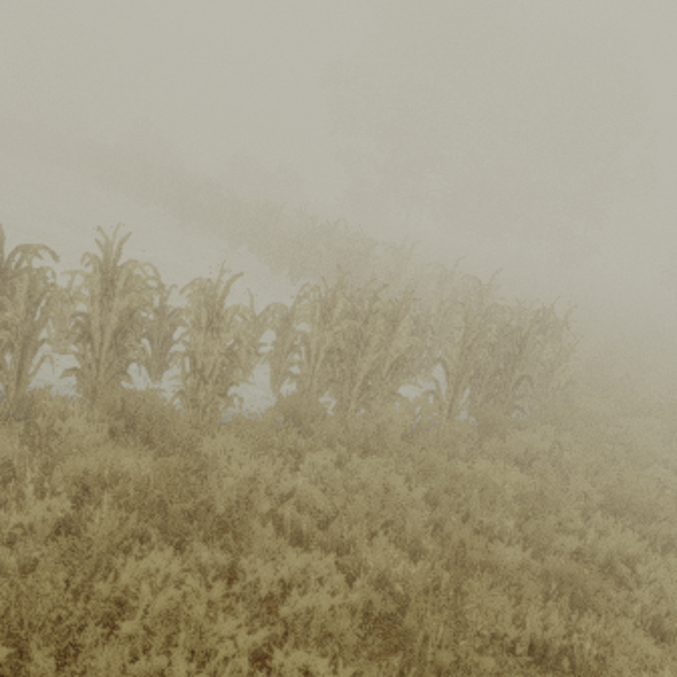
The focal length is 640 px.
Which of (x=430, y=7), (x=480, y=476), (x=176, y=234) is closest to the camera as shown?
(x=480, y=476)

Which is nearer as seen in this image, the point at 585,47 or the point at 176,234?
the point at 176,234

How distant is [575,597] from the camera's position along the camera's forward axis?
210 inches

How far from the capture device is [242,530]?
5373mm

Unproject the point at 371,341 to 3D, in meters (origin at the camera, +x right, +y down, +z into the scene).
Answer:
(0.47, 0.04, 8.80)

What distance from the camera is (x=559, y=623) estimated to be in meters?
4.88

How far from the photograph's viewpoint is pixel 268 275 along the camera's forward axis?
19.4 m

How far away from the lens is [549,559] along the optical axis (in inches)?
235

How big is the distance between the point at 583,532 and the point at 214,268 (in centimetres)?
1384

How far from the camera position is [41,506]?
4.85 metres

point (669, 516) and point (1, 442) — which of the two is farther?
point (669, 516)

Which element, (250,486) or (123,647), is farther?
(250,486)

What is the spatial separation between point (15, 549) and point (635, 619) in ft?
16.3

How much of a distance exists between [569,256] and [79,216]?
31.7m

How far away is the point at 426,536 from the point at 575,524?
199 centimetres

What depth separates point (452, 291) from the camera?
1402cm

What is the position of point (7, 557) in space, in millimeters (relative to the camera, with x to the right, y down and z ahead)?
(-2180, 1444, 4362)

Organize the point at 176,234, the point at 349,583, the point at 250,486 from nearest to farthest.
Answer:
the point at 349,583 → the point at 250,486 → the point at 176,234
